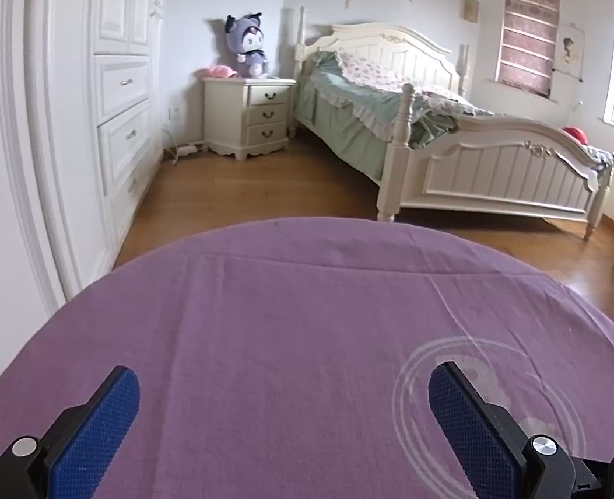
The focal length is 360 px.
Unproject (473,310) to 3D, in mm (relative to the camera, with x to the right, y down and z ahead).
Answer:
(152, 52, 298)

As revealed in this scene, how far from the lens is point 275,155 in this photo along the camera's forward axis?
2750 millimetres

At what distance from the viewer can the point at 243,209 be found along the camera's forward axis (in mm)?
1822

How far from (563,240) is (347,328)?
2.522 meters

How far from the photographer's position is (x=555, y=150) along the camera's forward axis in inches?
67.70

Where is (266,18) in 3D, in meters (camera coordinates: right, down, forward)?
(-0.315, -2.066, 2.723)

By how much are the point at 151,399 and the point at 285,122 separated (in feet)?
9.496

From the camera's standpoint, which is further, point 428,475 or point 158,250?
point 158,250

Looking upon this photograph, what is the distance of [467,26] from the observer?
126.34 inches

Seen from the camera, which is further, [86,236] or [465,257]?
[86,236]

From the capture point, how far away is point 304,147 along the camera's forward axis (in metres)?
3.032

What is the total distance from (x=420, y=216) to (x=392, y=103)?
67.7 centimetres

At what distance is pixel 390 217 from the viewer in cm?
164.6

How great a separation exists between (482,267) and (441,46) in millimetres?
3904

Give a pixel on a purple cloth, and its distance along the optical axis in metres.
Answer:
(278, 351), 0.232 metres

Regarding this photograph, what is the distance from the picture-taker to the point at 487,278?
13.48 inches

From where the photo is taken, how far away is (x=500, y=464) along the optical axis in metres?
0.065

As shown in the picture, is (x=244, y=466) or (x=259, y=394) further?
(x=259, y=394)
